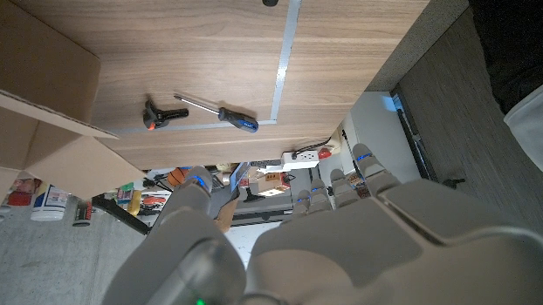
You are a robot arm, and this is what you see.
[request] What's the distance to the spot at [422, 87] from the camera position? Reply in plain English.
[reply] From the lens, the spot at [422, 87] is about 1.595 metres away.
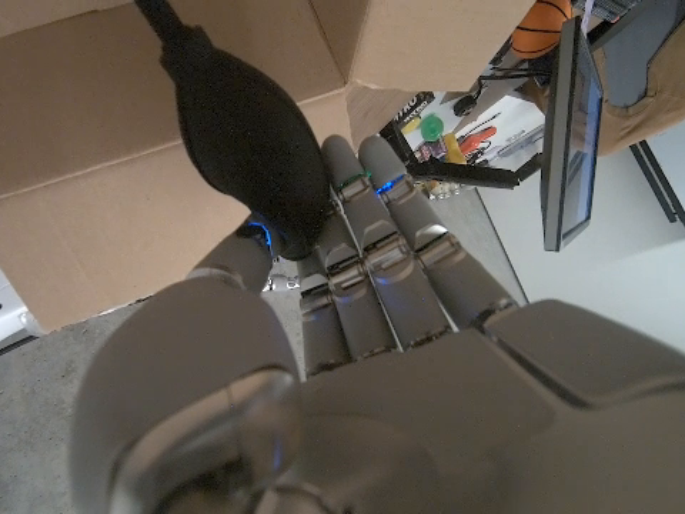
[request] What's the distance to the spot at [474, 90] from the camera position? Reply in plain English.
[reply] From the lens, the spot at [474, 90] is about 1.044 metres away.
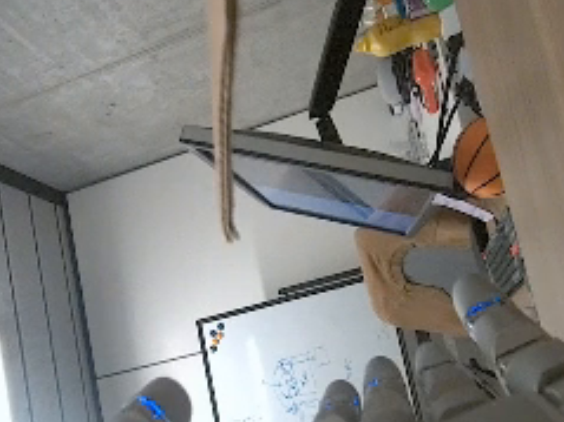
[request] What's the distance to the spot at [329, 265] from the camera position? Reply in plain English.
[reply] From the lens, the spot at [329, 265] is about 2.276 metres away.
